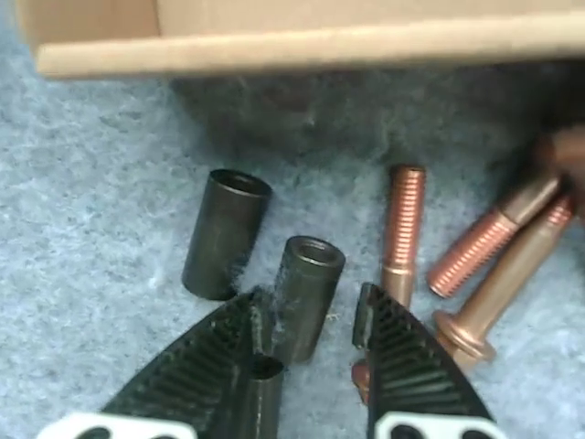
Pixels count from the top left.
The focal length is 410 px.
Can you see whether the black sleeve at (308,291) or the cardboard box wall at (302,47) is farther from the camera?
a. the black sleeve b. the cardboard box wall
a. the black sleeve
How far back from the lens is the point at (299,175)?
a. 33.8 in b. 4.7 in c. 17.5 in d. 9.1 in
b. 4.7 in
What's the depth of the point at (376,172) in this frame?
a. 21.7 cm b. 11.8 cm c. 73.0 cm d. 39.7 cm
b. 11.8 cm
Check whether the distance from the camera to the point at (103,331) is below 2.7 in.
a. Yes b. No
b. No
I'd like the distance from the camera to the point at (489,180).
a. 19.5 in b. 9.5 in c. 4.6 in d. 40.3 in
c. 4.6 in
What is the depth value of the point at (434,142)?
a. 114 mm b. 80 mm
a. 114 mm
